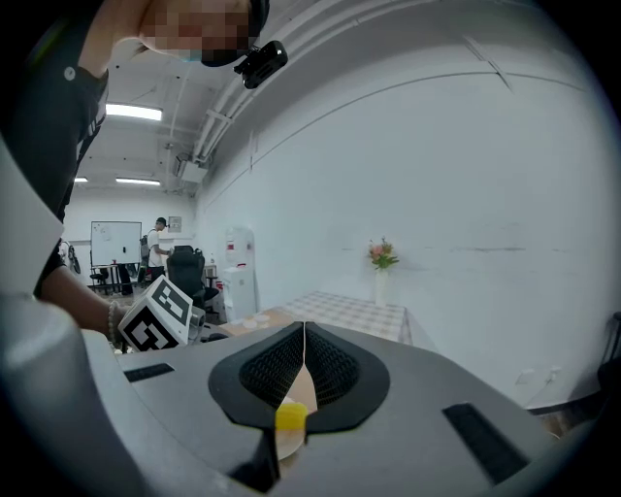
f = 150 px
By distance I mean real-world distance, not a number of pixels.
(1) Between the point at (x=300, y=205) and the point at (x=283, y=239), what's the distance?
Solution: 0.33 m
(2) The point at (x=245, y=256) and the point at (x=361, y=207): distance?
Solution: 1.34 m
(3) is the point at (x=361, y=207) nearer to camera compared to the point at (x=251, y=245)
Solution: Yes
